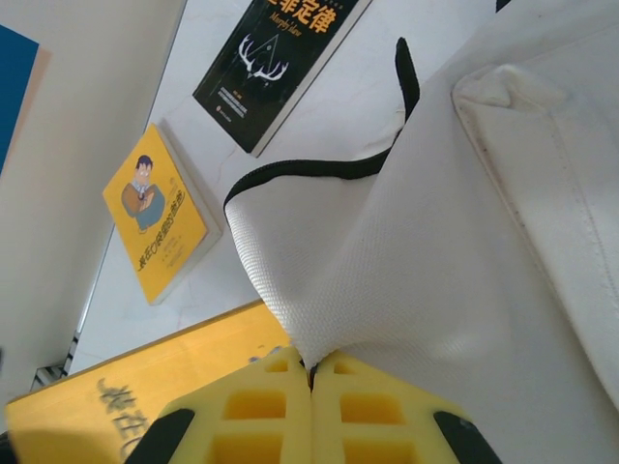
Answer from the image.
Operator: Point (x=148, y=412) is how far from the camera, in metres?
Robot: 0.193 metres or so.
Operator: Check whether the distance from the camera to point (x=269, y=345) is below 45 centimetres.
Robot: yes
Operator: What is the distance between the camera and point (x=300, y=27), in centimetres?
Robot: Estimated at 41.6 centimetres.
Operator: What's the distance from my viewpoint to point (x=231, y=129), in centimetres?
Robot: Its depth is about 44.9 centimetres.
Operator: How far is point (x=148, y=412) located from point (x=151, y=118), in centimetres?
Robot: approx 47.4 centimetres
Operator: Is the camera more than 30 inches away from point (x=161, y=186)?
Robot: no
